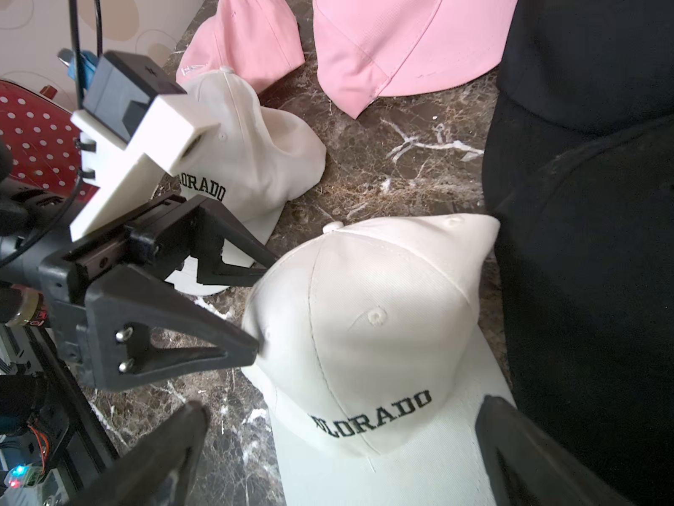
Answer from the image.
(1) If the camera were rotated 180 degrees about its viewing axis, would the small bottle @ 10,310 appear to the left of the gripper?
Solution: No.
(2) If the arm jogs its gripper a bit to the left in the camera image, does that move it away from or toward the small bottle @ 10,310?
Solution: Toward.
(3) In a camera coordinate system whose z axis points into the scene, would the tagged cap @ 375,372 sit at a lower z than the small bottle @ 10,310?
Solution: Yes.
